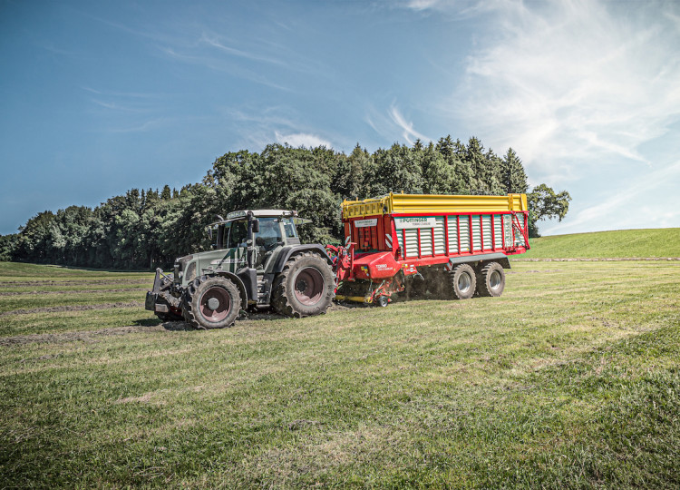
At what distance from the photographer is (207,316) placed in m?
8.80

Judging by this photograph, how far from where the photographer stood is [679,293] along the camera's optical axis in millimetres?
10258

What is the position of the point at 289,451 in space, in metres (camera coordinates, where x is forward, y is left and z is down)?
(3.24, 0.40, 1.62)

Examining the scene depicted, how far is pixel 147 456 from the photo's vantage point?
327 cm

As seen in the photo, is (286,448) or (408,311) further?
(408,311)

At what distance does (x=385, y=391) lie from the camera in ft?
14.5

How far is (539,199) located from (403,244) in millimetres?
65154

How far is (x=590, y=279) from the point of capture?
52.0 feet

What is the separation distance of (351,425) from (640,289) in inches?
454

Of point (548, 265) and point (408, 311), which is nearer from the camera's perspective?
point (408, 311)

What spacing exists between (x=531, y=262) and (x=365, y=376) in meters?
34.5

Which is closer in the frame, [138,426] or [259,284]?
[138,426]

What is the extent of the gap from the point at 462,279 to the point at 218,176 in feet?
120

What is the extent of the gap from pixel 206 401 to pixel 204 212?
38.4m

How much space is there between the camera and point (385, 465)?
3.00 meters

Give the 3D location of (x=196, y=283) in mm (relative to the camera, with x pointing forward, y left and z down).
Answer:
(8562, 2983, 800)

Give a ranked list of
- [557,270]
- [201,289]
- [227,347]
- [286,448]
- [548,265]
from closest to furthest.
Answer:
1. [286,448]
2. [227,347]
3. [201,289]
4. [557,270]
5. [548,265]

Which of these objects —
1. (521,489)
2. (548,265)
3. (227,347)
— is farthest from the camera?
(548,265)

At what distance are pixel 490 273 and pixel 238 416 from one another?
35.5 feet

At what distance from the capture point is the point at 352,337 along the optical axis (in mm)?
7211

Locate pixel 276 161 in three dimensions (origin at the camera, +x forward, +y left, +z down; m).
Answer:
(33.00, 5.04, -6.71)

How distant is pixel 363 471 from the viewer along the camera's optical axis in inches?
116

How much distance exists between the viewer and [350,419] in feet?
12.3
